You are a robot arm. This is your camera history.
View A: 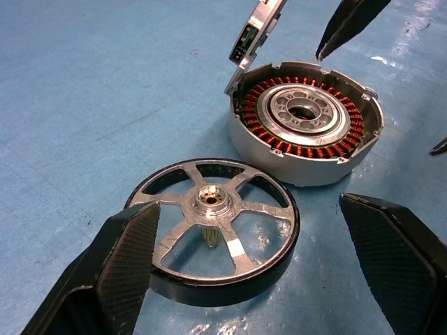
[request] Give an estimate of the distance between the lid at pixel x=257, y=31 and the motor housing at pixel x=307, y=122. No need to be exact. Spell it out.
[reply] Six centimetres.
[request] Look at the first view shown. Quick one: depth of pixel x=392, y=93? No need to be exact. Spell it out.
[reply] Twenty-four centimetres.
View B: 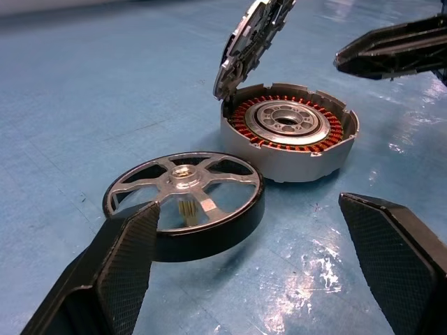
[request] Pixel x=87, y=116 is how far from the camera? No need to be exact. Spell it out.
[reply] Twenty-four centimetres.
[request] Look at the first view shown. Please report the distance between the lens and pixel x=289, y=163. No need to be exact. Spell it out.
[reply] Fifteen centimetres.
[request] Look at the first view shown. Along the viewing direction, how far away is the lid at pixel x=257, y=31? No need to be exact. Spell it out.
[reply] Thirteen centimetres.
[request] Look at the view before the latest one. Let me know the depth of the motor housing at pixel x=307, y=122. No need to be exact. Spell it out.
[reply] Seventeen centimetres.
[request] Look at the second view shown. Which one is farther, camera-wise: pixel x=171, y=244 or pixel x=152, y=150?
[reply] Pixel x=152, y=150.
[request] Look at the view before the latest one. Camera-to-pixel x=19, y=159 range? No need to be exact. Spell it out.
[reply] Seventeen centimetres.
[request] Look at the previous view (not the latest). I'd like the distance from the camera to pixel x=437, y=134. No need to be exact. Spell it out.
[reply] Twenty-one centimetres.
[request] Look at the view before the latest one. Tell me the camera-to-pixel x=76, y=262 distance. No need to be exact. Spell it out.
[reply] Seven centimetres.
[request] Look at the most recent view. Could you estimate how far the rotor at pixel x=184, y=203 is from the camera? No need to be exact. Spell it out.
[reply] Fourteen centimetres.
